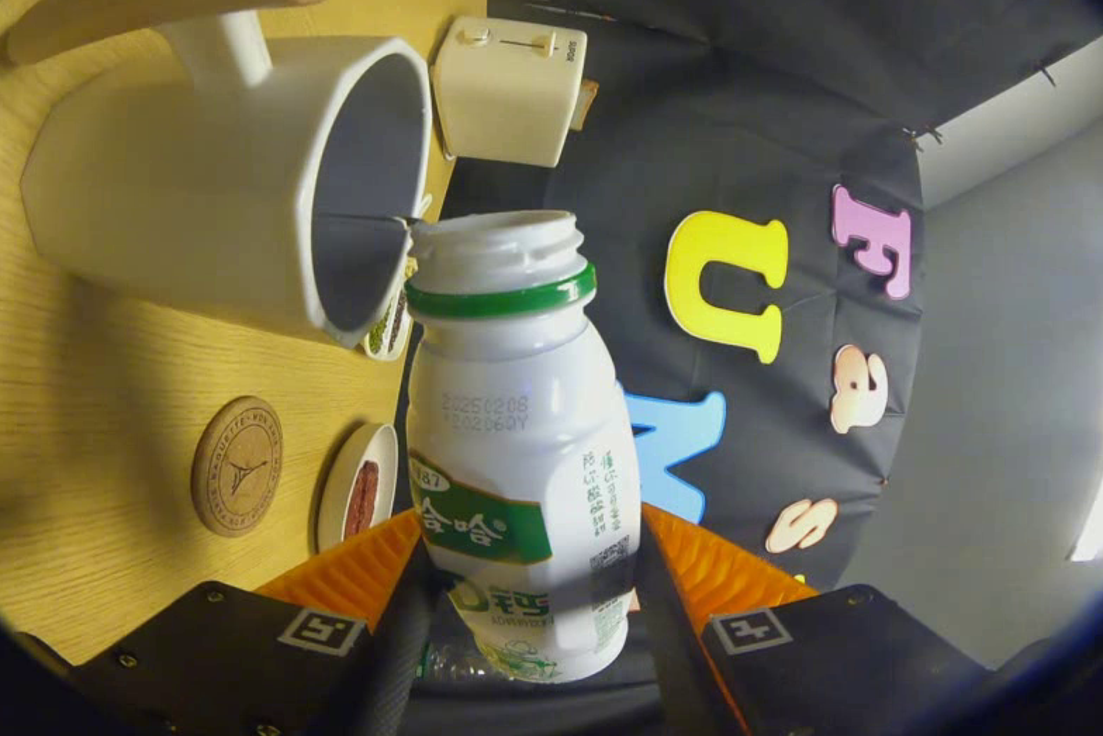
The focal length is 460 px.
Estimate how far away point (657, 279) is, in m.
0.985
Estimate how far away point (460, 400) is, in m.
0.088
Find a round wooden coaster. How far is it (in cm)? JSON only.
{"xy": [241, 441], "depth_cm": 23.3}
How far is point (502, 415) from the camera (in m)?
0.087
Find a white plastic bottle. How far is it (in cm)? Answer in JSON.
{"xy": [522, 459], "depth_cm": 8.6}
